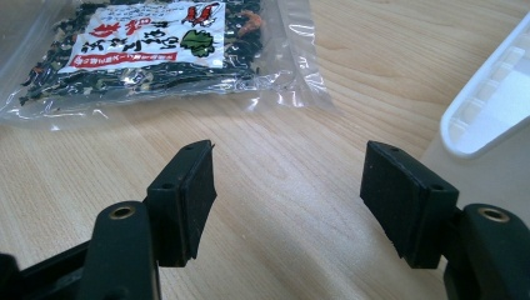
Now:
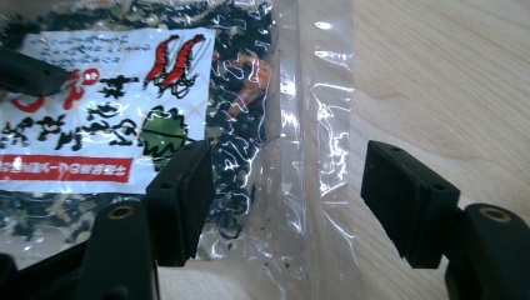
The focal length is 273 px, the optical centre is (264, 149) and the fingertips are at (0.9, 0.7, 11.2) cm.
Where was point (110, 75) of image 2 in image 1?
[158, 20]
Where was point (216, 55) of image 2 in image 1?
[227, 10]
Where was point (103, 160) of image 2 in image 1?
[156, 54]
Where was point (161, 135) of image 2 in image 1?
[196, 41]
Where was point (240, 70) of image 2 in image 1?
[243, 17]
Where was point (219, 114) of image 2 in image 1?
[232, 33]
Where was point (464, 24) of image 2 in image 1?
[383, 18]
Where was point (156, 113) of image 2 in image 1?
[191, 32]
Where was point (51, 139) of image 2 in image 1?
[119, 46]
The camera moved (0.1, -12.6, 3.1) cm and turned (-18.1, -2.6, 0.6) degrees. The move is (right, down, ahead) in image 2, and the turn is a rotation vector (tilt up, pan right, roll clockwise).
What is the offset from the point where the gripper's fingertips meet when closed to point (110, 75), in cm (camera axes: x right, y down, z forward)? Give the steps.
Same point in image 1: (158, 20)
Lens distortion: small
Corrected for the turn = (158, 20) rotated by (18.1, 2.6, -0.6) degrees = (147, -103)
Disparity in y = -103 − 75 = -178 px
Pixels from centre = -103 − 149 = -252 px
Depth = (focal length × move down − pixels from centre × move ahead) ÷ disparity = (273 × (-12.6) − (-252) × 3.1) ÷ (-178) = (-3439.8 − (-781.2)) ÷ (-178) = -2658.6 ÷ (-178) = 14.9 cm
Right of the camera = (x − centre x) × depth ÷ focal length = (110 − 264) × 14.9 ÷ 273 = -8.4 cm
Down from the camera = (y − centre y) × depth ÷ focal length = (75 − 149) × 14.9 ÷ 273 = -4.0 cm
Offset = (right, down, depth) − fingertips = (-8.4, -4.0, 14.9) − (0.9, 0.7, 11.2) = (-9.3, -4.7, 3.7) cm
Would closing now pinch that exact spot? no
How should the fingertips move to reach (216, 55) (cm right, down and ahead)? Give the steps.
Same point in image 1: (227, 10)
Lens distortion: small
Corrected for the turn = (227, 10) rotated by (18.1, 2.6, -0.6) degrees = (229, -123)
Disparity in y = -123 − 55 = -178 px
Pixels from centre = -123 − 149 = -272 px
Depth = (focal length × move down − pixels from centre × move ahead) ÷ disparity = (273 × (-12.6) − (-272) × 3.1) ÷ (-178) = (-3439.8 − (-843.2)) ÷ (-178) = -2596.6 ÷ (-178) = 14.6 cm
Right of the camera = (x − centre x) × depth ÷ focal length = (216 − 264) × 14.6 ÷ 273 = -2.6 cm
Down from the camera = (y − centre y) × depth ÷ focal length = (55 − 149) × 14.6 ÷ 273 = -5.0 cm
Offset = (right, down, depth) − fingertips = (-2.6, -5.0, 14.6) − (0.9, 0.7, 11.2) = (-3.5, -5.7, 3.4) cm
Would closing now pinch that exact spot? no
